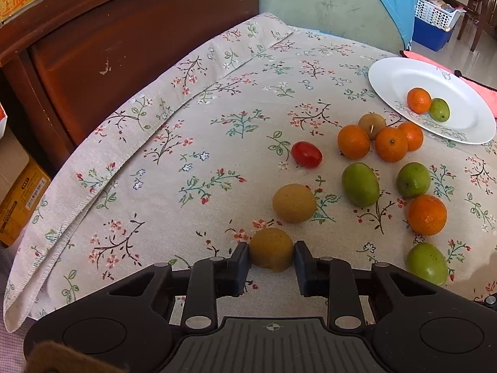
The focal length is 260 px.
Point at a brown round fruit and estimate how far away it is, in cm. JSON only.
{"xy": [271, 247], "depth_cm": 14.1}
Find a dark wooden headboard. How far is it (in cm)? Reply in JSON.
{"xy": [137, 29], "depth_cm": 20.9}
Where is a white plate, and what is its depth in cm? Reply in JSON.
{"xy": [458, 121], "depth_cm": 27.6}
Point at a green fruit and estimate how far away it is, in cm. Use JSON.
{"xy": [440, 109], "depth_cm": 25.6}
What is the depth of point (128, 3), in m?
0.179
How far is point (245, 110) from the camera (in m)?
0.271
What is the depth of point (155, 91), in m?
0.242
